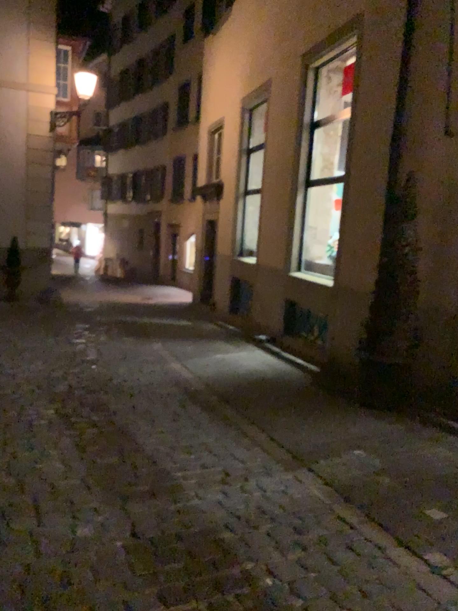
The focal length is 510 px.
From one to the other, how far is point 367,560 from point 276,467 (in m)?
1.07

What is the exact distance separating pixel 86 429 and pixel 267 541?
178 centimetres

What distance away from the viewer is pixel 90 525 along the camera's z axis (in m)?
2.50

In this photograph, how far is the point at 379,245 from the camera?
15.7 feet

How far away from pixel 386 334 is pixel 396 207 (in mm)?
1166

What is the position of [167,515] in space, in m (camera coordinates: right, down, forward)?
(-0.32, 1.13, 2.67)

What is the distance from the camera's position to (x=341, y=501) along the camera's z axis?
2992 mm

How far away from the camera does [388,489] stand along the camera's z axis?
316cm

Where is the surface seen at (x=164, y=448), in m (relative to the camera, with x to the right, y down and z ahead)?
(-0.44, 1.05, 3.58)

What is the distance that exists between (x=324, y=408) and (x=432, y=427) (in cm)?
94

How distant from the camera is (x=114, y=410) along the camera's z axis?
4293mm

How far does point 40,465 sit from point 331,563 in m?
1.78

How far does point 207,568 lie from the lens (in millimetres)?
2248

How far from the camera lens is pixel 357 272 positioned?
499 cm

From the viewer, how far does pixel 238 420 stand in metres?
4.36

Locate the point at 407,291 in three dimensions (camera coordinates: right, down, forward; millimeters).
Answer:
(1664, -70, 4730)

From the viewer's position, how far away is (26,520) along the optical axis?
249cm
